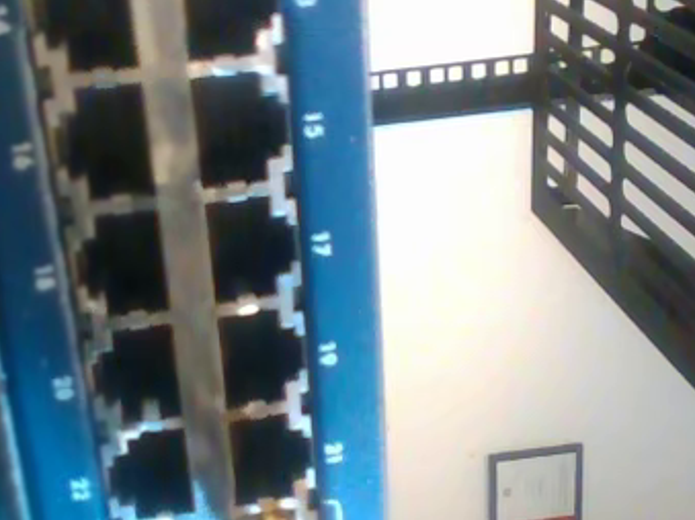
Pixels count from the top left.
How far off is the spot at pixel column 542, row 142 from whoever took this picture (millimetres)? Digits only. 574
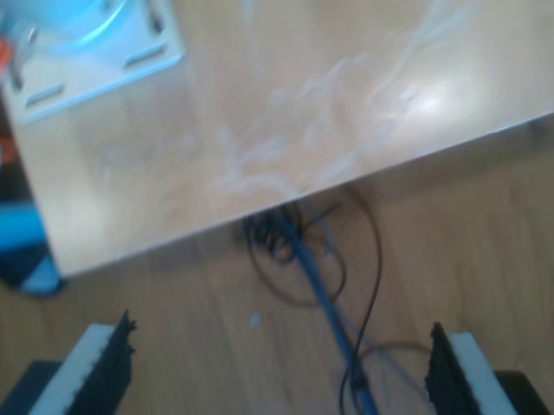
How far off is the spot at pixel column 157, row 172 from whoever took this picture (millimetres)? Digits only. 360
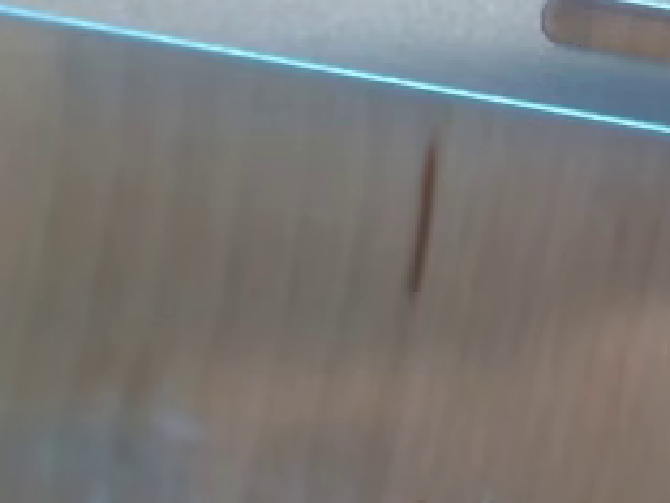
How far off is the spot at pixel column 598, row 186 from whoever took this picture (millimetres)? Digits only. 167
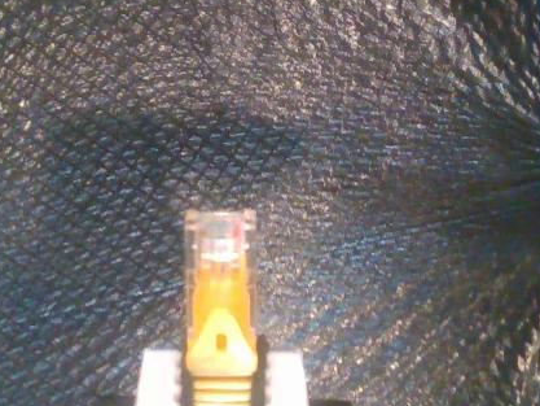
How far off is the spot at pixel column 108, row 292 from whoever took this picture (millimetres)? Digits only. 440
